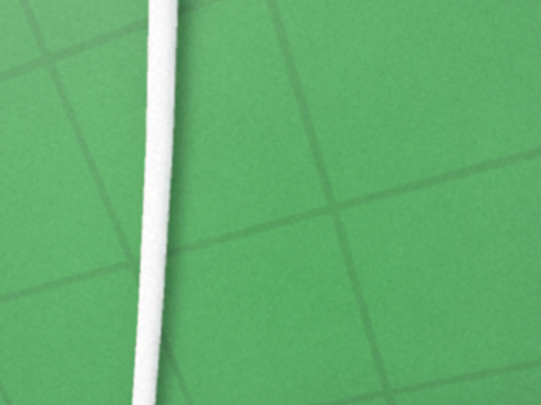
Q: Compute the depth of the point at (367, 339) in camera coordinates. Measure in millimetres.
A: Approx. 163 millimetres
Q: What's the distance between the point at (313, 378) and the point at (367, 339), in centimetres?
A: Approx. 1.8 centimetres
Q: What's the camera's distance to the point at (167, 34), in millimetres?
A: Approx. 140 millimetres
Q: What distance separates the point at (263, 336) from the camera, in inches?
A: Approx. 6.5 inches
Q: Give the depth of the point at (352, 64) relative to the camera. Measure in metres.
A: Approx. 0.143 metres
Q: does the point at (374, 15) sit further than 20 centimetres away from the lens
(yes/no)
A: No
